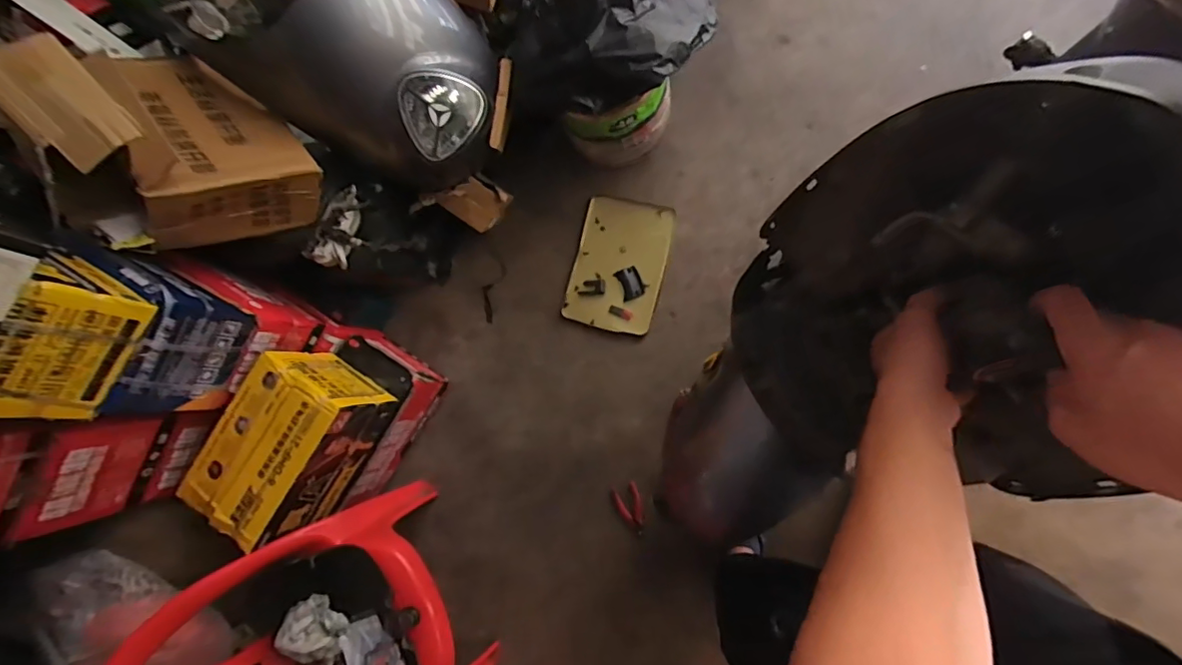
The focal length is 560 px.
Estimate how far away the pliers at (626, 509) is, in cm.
126.3
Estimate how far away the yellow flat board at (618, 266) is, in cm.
126.8
